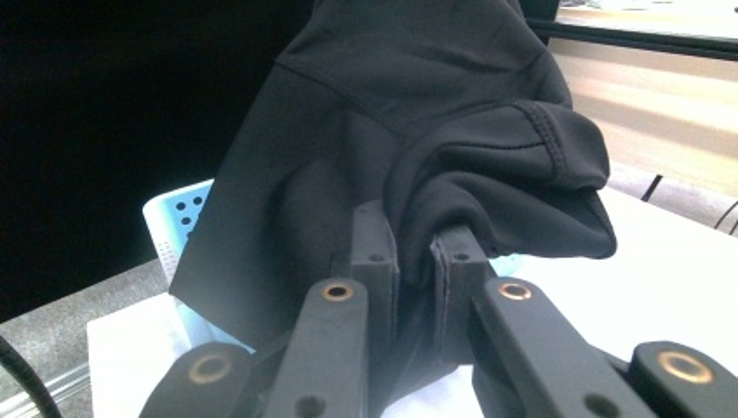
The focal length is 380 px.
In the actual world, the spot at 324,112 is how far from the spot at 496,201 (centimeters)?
9.6 centimeters
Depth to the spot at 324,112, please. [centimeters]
17.8 centimeters
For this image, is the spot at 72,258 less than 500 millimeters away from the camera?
No
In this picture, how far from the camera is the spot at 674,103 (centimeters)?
122.4 centimeters
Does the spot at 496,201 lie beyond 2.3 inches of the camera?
Yes
